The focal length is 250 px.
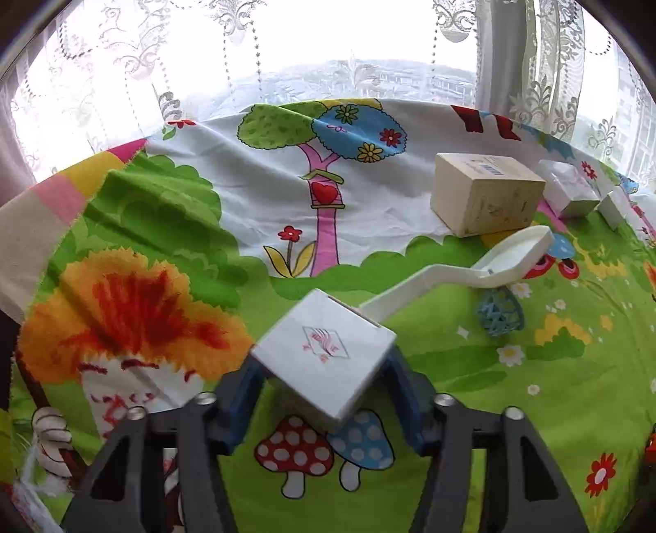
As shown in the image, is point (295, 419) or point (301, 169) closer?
point (295, 419)

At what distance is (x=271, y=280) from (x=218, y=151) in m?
0.13

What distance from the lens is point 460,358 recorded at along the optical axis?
0.384 feet

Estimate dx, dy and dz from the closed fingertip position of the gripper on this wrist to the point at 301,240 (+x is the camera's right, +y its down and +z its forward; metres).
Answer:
(-0.016, -0.067, 0.053)

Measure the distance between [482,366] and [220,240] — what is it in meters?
0.17

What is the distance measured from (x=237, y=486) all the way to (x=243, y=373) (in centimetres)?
6.4

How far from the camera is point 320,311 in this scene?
9.9 centimetres

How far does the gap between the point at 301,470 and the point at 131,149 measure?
0.23 metres

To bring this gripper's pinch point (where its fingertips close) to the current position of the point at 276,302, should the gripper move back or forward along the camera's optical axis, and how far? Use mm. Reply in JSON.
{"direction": "forward", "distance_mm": 22}

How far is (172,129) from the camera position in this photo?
17.0 cm

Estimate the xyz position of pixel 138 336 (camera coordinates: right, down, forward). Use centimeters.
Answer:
(-9.4, 2.6, 10.1)

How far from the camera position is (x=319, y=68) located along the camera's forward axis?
8.15 inches

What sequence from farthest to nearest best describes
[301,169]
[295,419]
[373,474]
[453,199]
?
[301,169] → [453,199] → [295,419] → [373,474]

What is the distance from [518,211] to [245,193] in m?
0.23

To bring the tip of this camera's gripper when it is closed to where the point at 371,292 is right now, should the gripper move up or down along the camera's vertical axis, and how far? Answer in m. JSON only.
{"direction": "up", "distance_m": 0.029}

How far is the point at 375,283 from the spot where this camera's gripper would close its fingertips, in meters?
0.05

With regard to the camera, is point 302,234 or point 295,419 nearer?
point 295,419

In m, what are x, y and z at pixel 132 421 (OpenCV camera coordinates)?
(-0.063, 0.045, 0.056)

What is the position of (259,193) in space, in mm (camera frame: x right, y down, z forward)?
(-51, -72, 188)

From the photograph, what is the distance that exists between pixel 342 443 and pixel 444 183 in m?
0.19

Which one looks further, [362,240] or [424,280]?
[362,240]

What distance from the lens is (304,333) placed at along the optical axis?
0.302 feet

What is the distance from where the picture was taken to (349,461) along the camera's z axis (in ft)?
0.30

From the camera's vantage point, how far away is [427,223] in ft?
0.62

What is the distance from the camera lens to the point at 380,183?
0.21 m

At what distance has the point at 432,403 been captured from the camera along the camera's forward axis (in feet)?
0.24

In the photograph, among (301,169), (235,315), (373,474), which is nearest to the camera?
(373,474)
